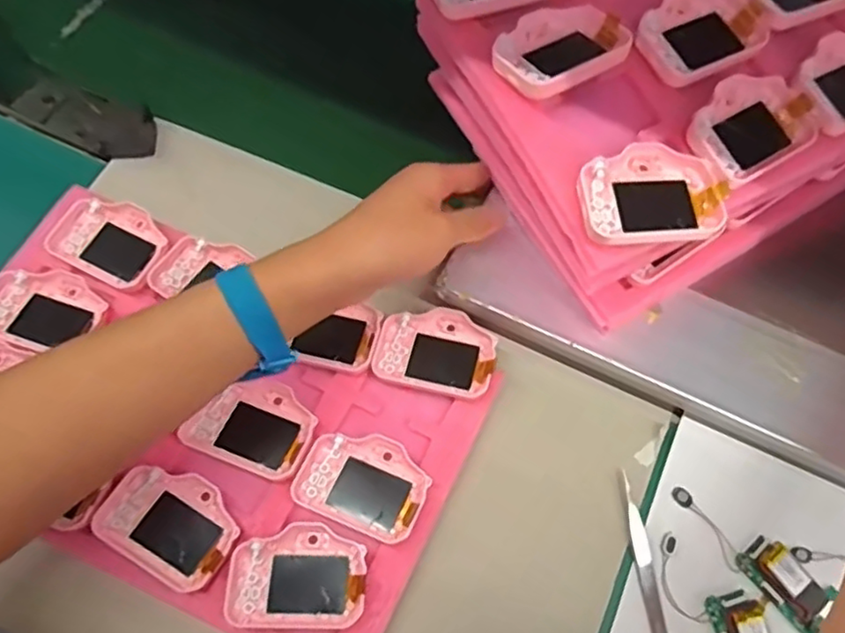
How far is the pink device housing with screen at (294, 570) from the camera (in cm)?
40.5
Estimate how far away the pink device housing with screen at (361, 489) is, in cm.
42.9
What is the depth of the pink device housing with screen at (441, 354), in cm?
46.2
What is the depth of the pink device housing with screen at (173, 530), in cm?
41.3
